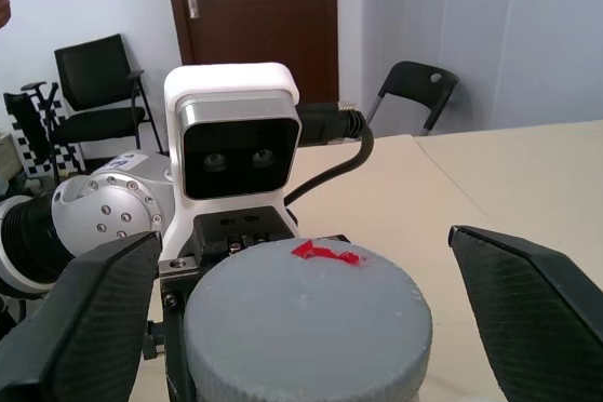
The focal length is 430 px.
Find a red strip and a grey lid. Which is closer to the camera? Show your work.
Red strip: at (306, 250), depth ≈ 9.7 cm
Grey lid: at (308, 347), depth ≈ 7.5 cm
Comparison: 7.5 < 9.7
Answer: grey lid
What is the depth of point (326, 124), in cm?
17.7
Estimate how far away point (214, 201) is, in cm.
17.6
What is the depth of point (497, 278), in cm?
8.2
